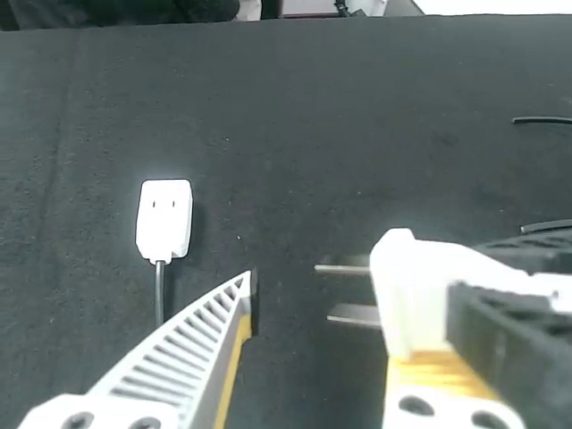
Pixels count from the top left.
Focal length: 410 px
Depth estimate for the spot at pixel (571,187), please. Answer in centimeters. Roughly is fine. Return JSON. -> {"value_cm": 32}
Find out if the spot at pixel (520,35) is farther than 110 centimetres from the camera
Return JSON. -> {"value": false}
More than 50 centimetres between the camera and the spot at pixel (246,213)? Return JSON. -> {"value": false}
